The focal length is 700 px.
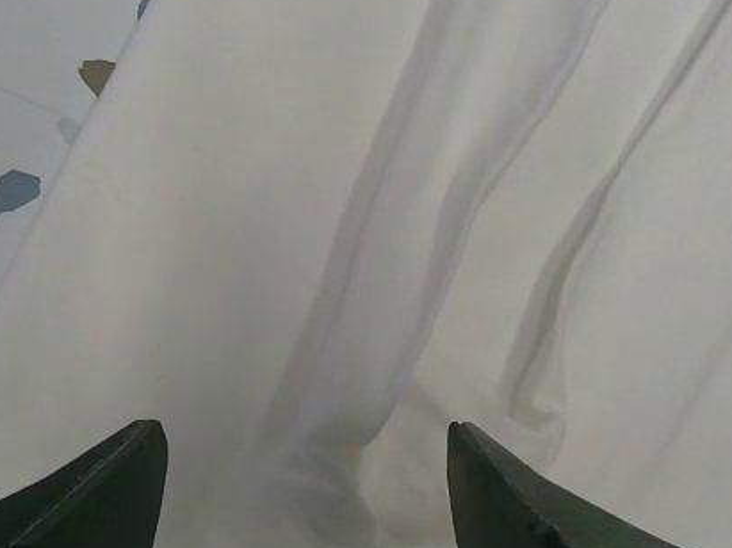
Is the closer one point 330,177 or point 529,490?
point 529,490

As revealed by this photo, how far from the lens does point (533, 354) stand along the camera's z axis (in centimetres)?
19.6

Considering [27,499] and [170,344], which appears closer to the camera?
[27,499]

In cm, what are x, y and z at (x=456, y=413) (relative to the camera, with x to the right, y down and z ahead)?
(2.5, 3.9, 19.3)

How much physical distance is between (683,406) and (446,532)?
0.259 ft

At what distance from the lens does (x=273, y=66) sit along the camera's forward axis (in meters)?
0.18

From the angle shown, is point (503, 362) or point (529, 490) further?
point (503, 362)

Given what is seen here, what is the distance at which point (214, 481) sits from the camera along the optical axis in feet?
0.60

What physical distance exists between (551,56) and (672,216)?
5.6cm

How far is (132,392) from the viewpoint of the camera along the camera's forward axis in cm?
17.9

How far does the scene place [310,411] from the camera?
0.19 m

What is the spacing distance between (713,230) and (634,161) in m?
0.03

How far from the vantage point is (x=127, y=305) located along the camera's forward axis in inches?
7.00

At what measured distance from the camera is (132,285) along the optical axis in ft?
0.58

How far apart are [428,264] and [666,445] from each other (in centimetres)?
9.0

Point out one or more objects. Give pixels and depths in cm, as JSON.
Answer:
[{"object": "white cloth", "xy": [367, 244], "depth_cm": 18.7}]

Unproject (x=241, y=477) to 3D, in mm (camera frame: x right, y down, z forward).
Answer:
(-34, 56, 185)

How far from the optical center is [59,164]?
0.17m
